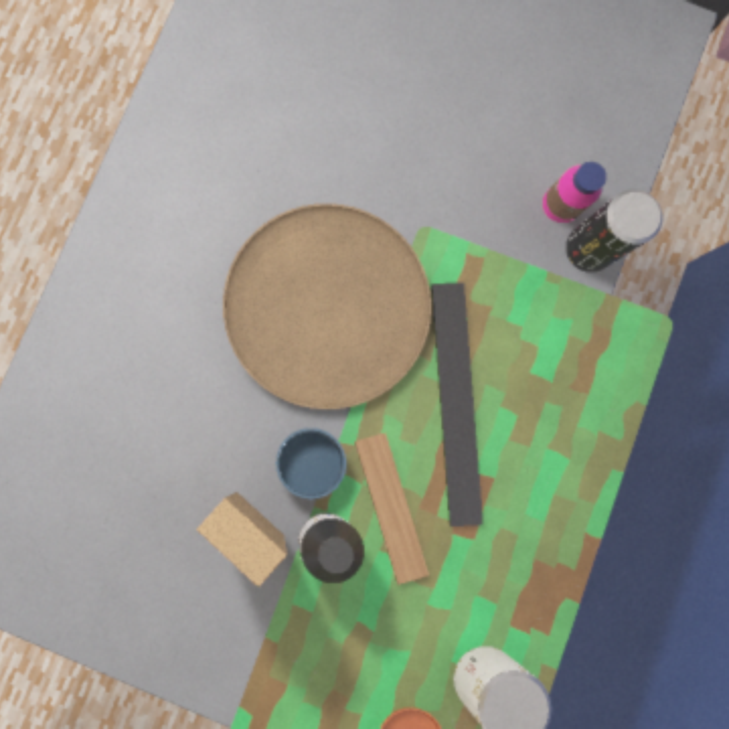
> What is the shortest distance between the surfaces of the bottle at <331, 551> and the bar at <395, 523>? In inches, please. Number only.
1.1
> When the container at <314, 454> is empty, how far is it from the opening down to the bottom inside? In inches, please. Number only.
1.4
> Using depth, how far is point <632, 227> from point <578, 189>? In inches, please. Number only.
3.1
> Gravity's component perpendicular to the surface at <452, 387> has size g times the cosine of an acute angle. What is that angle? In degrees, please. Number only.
1
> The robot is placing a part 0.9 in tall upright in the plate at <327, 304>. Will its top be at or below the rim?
No.
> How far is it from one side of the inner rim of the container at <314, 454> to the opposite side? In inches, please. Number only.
2.6
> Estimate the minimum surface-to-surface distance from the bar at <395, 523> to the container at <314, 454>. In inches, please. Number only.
0.7
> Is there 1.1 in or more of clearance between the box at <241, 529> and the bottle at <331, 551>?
No.
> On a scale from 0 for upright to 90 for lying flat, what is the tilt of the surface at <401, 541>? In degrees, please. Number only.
90
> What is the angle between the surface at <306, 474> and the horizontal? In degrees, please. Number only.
0
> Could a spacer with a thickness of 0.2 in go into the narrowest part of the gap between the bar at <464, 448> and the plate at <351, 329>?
Yes.
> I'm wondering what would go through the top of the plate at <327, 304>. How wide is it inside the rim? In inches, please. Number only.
8.4
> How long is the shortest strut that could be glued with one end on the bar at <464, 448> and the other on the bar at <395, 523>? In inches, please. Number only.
1.4
